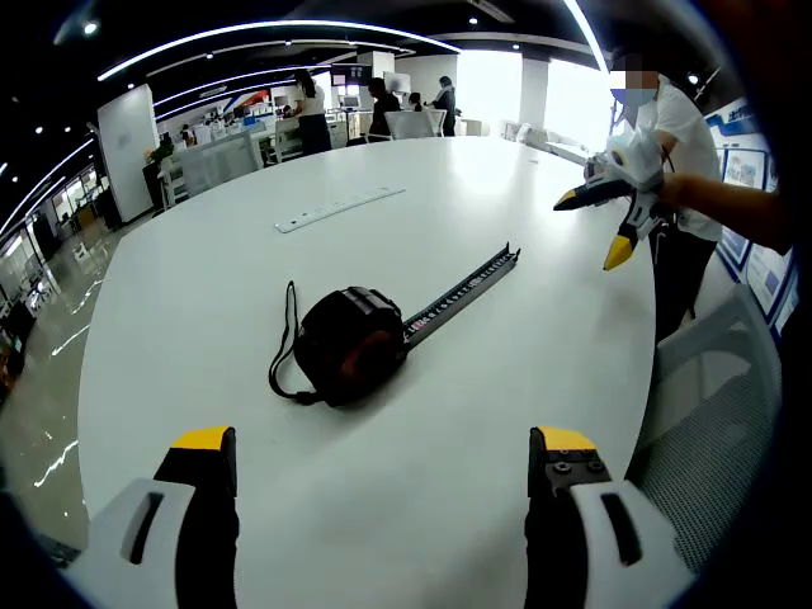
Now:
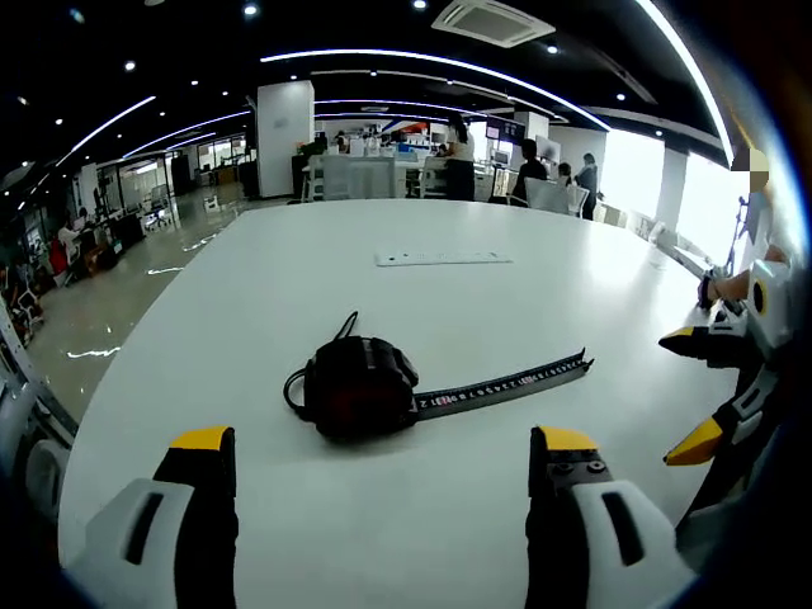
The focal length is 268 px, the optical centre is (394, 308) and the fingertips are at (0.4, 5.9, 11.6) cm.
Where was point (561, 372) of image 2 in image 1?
[498, 267]
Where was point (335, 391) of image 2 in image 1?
[343, 351]
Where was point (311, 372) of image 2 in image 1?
[307, 345]
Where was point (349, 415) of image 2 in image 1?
[358, 372]
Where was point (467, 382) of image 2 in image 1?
[429, 301]
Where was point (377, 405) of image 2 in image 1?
[380, 349]
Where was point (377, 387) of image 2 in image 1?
[377, 330]
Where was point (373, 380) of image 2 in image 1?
[373, 324]
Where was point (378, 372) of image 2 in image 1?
[375, 314]
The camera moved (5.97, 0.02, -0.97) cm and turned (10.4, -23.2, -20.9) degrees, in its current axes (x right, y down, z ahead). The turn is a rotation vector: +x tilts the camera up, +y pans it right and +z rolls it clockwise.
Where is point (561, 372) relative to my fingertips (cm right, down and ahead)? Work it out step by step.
Same point in image 1: (498, 267)
Lens distortion: too large to triangulate
Depth ≈ 25.6 cm
Right of the camera ≈ 19.0 cm
Down from the camera ≈ 7.2 cm
From the fingertips = (right, down, depth) - fingertips = (19.0, 7.2, 25.6) - (0.4, 5.9, 11.6) = (18.6, 1.3, 14.0) cm
Between the fingers? no
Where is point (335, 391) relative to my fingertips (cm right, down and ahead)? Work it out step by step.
Same point in image 1: (343, 351)
Lens distortion: small
Corrected for the turn = (343, 351) rotated by (-10.4, 23.2, 20.9) degrees = (429, 400)
Parallax in x = 429 - 335 = 94 px
Pixels from centre = 429 - 394 = 35 px
Depth = (focal length × move right - pixels from centre × move ahead) / parallax = (268 × 5.97 - 35 × (-0.97)) / 94 = (1599.96 - (-33.95)) / 94 = 1633.91 / 94 = 17.4 cm
Right of the camera ≈ -4.0 cm
Down from the camera ≈ 5.6 cm
From the fingertips = (right, down, depth) - fingertips = (-4.0, 5.6, 17.4) - (0.4, 5.9, 11.6) = (-4.4, -0.3, 5.8) cm
Between the fingers? no
